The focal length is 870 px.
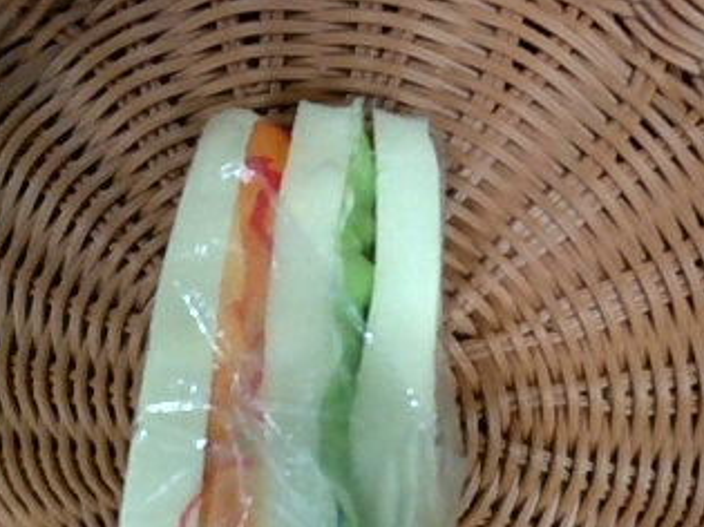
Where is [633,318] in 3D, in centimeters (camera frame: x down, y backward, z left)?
(1.2, -18.9, -6.3)

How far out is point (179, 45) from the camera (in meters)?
0.194

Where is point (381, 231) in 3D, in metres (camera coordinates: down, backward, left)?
(-0.006, -0.155, -0.005)

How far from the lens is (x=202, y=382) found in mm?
141

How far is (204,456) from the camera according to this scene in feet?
0.447

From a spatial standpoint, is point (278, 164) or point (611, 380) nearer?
point (278, 164)

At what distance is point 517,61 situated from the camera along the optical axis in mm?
181

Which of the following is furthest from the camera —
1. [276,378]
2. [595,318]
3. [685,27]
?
[595,318]

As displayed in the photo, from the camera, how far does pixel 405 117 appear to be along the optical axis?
190mm

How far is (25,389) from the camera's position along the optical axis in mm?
214

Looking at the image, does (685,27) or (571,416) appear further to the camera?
(571,416)

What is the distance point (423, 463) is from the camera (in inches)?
5.41

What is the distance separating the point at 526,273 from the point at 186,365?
0.279ft

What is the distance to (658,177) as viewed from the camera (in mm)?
183

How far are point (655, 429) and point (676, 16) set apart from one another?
3.63 inches

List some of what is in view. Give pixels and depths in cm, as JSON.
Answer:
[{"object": "sandwich", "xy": [284, 445], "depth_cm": 13.7}]

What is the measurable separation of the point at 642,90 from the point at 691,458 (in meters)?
0.085

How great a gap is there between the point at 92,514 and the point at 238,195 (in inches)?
4.26
